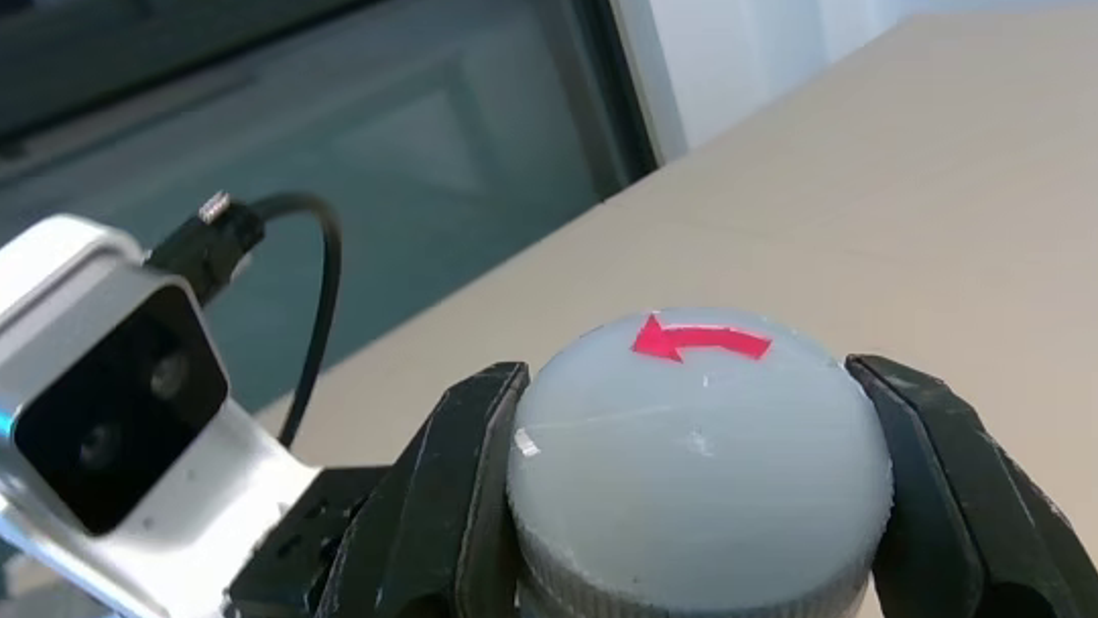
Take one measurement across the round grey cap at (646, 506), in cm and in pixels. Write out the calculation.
Real size ≈ 4.8 cm
Edges: (513, 506), (889, 506)
Apparent size = 889 - 513 = 376 px
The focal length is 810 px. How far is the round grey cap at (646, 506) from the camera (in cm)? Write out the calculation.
Depth = focal length × real size / apparent size = 810 × 4.8 / 376 = 10.3 cm
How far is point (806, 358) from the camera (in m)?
0.115
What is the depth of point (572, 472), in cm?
10.1
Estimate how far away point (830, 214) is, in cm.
72.1
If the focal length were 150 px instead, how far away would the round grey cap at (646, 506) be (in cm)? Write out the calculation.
Depth = focal length × real size / apparent size = 150 × 4.8 / 376 = 1.9 cm
